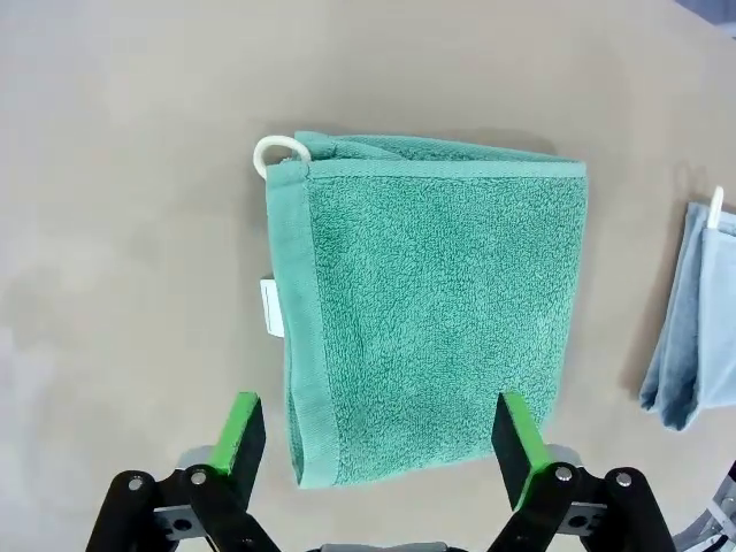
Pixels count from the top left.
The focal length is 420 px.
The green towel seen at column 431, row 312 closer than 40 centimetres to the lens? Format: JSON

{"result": true}

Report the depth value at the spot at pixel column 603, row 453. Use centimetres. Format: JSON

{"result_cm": 30.2}

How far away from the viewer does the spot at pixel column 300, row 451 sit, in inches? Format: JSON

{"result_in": 8.2}

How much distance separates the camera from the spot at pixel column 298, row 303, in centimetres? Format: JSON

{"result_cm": 19.2}

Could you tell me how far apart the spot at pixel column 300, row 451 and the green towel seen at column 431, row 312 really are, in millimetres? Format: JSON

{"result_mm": 101}

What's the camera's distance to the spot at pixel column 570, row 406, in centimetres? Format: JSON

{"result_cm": 27.6}

